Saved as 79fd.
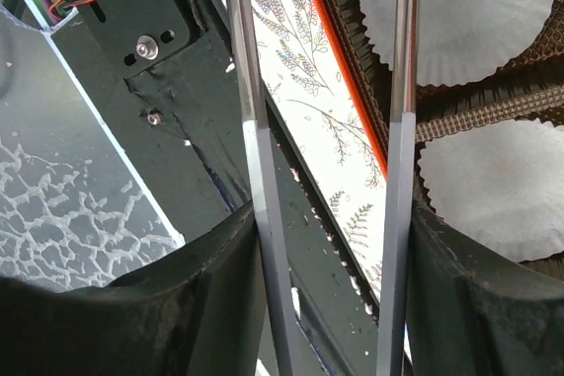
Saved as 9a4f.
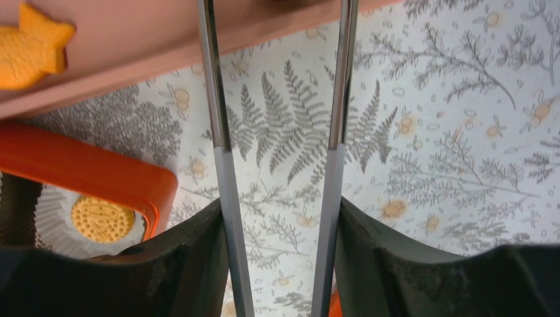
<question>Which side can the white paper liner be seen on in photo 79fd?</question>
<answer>right</answer>
